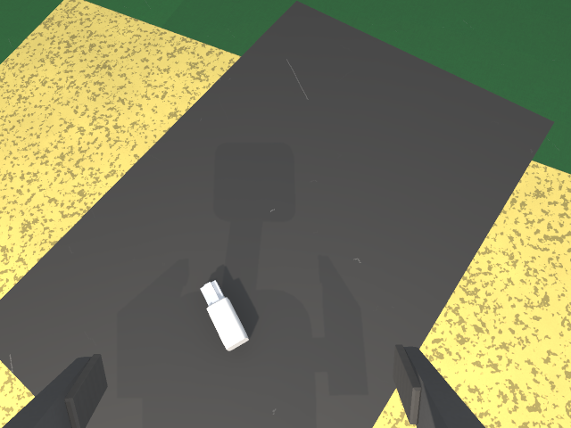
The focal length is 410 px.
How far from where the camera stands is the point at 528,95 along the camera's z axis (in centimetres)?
118.3

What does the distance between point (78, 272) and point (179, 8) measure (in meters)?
1.35

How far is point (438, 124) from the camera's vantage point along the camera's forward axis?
337mm

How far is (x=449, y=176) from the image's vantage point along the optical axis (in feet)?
1.04

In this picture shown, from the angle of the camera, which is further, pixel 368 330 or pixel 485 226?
pixel 485 226

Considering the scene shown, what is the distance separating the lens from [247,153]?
1.102 feet

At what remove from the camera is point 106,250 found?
0.31 m

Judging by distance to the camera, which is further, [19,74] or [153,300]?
[19,74]

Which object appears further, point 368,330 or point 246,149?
point 246,149

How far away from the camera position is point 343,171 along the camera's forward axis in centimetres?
32.4

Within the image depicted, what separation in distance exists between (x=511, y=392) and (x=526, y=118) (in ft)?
0.70

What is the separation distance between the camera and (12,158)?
0.35 metres

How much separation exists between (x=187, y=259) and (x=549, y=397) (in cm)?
25.2

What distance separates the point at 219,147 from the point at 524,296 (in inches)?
9.85

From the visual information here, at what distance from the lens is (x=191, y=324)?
28.3 centimetres

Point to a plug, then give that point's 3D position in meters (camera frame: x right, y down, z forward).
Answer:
(224, 316), at (-0.040, 0.068, 0.270)

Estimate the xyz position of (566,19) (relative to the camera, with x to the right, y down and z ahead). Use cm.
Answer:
(88.4, -61.2, 129.1)

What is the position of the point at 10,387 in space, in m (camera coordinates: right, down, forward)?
(-0.183, 0.115, 0.273)
